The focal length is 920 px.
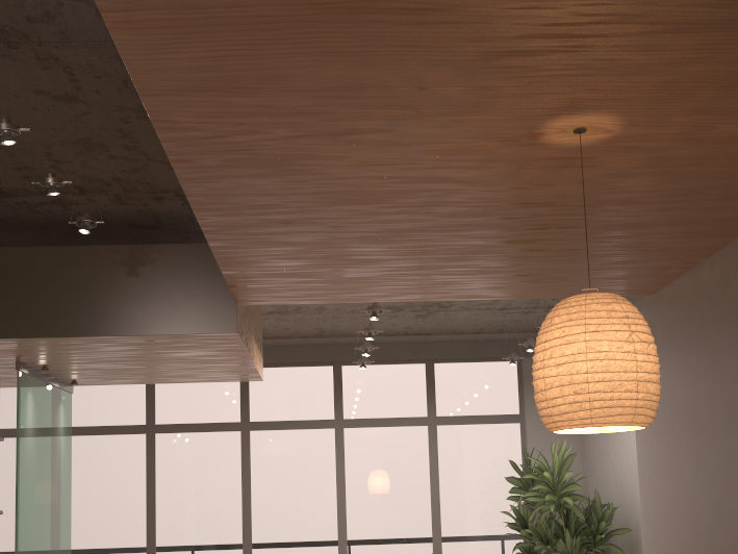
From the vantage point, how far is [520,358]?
1016cm

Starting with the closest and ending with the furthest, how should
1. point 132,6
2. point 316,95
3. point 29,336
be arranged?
1. point 132,6
2. point 316,95
3. point 29,336

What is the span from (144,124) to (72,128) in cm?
35

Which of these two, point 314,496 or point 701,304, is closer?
point 701,304

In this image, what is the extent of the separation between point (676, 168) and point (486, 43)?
1.33 meters

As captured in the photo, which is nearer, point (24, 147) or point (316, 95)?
point (316, 95)

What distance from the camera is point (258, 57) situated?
2673 millimetres

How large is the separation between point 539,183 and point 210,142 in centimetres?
133

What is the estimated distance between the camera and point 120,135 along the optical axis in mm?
4679

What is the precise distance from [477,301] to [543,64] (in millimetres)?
5910

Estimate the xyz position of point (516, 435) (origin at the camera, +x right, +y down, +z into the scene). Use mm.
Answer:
(1623, 1736, 9954)

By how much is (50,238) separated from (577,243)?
3.60m

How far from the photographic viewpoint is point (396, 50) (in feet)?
8.72

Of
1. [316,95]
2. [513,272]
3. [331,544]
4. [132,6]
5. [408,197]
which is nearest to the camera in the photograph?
[132,6]

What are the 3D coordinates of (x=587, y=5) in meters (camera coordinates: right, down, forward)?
(0.56, -0.69, 2.47)

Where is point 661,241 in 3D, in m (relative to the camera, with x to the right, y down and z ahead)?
(1.45, -0.17, 4.61)

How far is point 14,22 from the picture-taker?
3628 millimetres

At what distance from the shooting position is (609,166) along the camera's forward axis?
11.8 feet

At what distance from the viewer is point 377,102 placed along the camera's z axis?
2.98 m

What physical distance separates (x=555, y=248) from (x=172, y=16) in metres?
2.70

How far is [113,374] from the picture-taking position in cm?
710

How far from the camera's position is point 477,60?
2.73m

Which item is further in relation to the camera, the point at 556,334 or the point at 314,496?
the point at 314,496
